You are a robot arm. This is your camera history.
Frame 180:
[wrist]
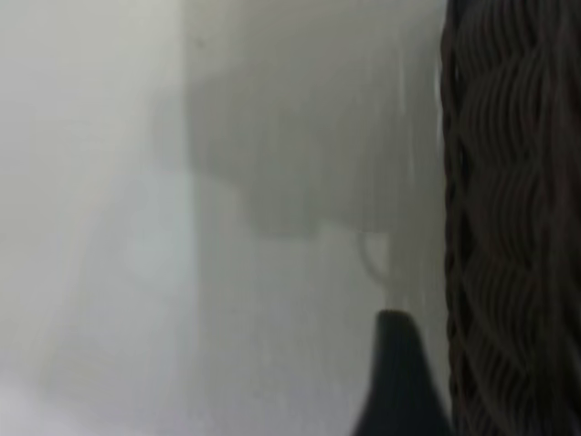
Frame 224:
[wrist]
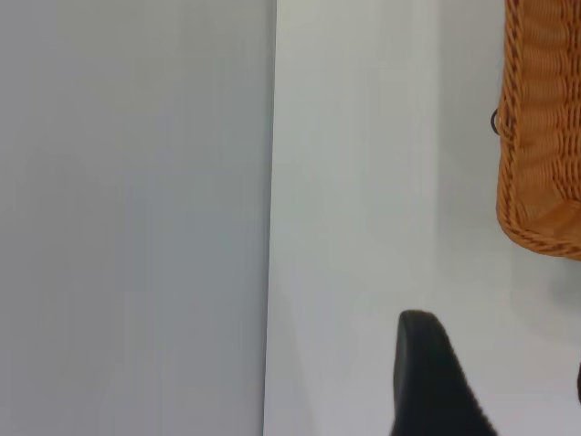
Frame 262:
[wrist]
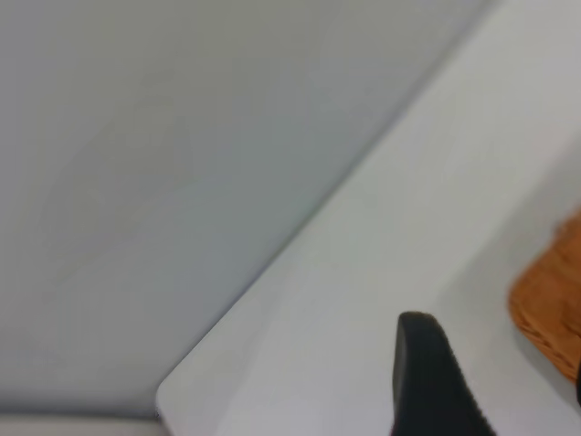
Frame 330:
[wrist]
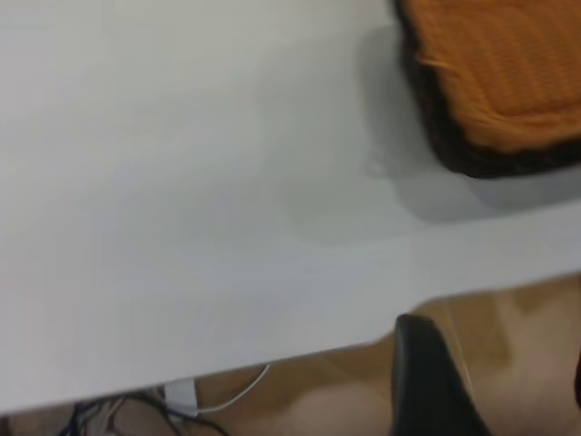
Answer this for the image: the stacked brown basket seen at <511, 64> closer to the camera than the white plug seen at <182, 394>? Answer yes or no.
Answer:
Yes
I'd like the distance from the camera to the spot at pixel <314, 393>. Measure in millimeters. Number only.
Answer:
1206
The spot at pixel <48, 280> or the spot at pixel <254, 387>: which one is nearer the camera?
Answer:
spot at pixel <48, 280>
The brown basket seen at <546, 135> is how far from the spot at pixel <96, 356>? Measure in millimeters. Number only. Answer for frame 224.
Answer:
480
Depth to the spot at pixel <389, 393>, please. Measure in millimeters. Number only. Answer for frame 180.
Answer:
92
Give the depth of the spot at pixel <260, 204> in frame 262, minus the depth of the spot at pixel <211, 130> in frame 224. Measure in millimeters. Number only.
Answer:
116
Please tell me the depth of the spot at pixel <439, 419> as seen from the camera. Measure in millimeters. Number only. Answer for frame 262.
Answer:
85
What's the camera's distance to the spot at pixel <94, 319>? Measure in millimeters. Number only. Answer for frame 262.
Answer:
742
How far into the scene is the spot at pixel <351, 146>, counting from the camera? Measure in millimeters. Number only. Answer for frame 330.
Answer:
512
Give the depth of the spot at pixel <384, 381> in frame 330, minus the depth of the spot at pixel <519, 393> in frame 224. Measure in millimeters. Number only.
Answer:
623
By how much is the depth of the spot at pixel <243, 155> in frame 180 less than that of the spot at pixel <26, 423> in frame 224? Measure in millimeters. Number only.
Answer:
335
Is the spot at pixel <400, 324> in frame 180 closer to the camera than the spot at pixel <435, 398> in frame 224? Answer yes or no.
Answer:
No
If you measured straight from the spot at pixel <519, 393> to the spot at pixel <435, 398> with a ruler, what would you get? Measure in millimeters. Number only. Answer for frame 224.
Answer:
568
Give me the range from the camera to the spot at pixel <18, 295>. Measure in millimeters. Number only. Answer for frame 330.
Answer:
460
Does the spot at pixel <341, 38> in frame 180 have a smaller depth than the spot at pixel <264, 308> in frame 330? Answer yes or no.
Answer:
Yes
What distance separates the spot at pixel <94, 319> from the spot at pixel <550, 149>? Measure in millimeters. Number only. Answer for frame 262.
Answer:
638
